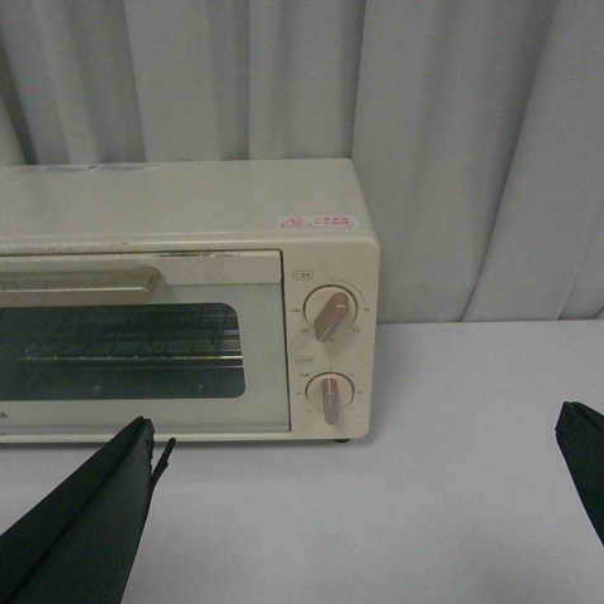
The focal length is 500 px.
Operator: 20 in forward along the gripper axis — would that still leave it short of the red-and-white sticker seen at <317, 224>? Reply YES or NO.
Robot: NO
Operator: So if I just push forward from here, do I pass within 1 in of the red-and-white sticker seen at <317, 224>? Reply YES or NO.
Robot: NO
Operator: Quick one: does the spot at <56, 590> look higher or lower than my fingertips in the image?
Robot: lower
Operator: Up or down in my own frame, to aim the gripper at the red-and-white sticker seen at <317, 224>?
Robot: down
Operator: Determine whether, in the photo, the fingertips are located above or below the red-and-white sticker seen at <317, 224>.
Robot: below
